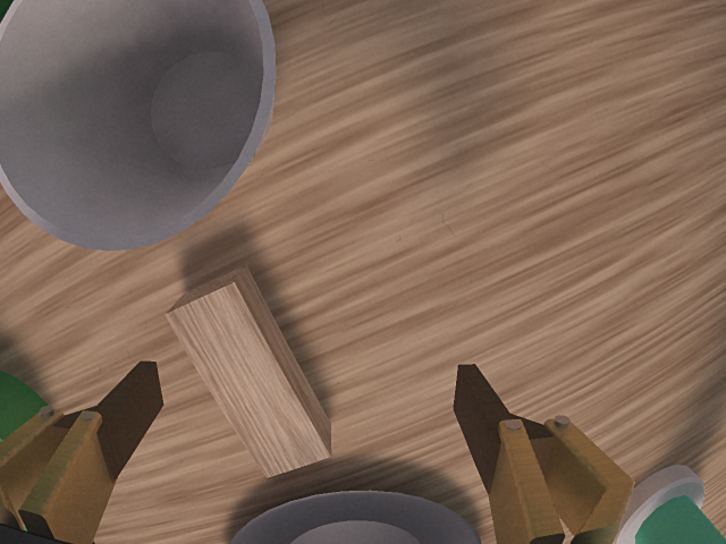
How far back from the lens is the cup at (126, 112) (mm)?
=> Around 172 mm
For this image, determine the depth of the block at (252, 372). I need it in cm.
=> Around 20.3 cm
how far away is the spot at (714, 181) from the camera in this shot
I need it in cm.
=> Around 22.6 cm
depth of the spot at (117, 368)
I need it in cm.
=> Around 23.0 cm
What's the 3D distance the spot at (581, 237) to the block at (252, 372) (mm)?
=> Around 181 mm
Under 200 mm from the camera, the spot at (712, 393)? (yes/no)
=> No
